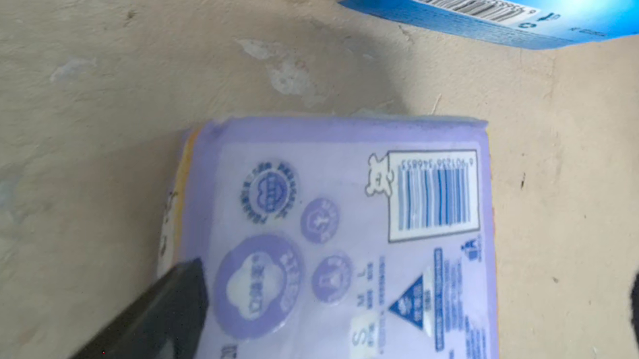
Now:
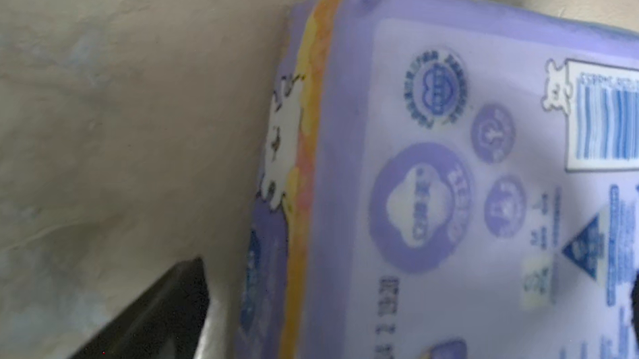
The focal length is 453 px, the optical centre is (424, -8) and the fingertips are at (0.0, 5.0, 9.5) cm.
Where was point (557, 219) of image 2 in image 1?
[383, 282]
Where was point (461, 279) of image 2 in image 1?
[293, 341]
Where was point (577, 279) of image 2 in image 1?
[404, 331]
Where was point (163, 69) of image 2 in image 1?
[71, 199]
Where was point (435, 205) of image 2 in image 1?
[269, 283]
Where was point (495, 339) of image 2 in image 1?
out of view
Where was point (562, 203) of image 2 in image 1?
[387, 269]
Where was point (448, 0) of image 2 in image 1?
[282, 120]
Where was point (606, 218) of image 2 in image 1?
[431, 276]
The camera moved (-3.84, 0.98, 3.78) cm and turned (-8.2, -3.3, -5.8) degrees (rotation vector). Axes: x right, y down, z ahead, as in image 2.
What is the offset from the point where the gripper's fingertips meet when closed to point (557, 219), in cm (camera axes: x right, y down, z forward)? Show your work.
In image 1: (383, 282)
Lens distortion: small
Corrected for the turn = (383, 282) rotated by (8.2, 3.3, 5.8) degrees = (388, 193)
Shift in x = 388 - 557 = -169 px
Pixels from centre = 388 - 424 = -36 px
Depth = (focal length * move right - pixels from centre * move ahead) / shift = (453 * (-3.84) - (-36) * 3.78) / (-169) = (-1739.52 - (-136.08)) / (-169) = -1603.44 / (-169) = 9.5 cm
Right of the camera ~ 2.8 cm
Down from the camera ~ 4.5 cm
From the fingertips = (right, down, depth) - fingertips = (2.8, 4.5, 9.5) - (0.0, 5.0, 9.5) = (2.8, -0.5, 0.0) cm
Between the fingers? maybe
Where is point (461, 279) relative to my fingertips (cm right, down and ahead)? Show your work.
In image 1: (293, 341)
Lens distortion: small
Corrected for the turn = (293, 341) rotated by (8.2, 3.3, 5.8) degrees = (303, 231)
Shift in x = 303 - 461 = -158 px
Pixels from centre = 303 - 424 = -121 px
Depth = (focal length * move right - pixels from centre * move ahead) / shift = (453 * (-3.84) - (-121) * 3.78) / (-158) = (-1739.52 - (-457.38)) / (-158) = -1282.14 / (-158) = 8.1 cm
Right of the camera ~ 0.7 cm
Down from the camera ~ 4.8 cm
From the fingertips = (right, down, depth) - fingertips = (0.7, 4.8, 8.1) - (0.0, 5.0, 9.5) = (0.7, -0.2, -1.4) cm
Between the fingers? yes
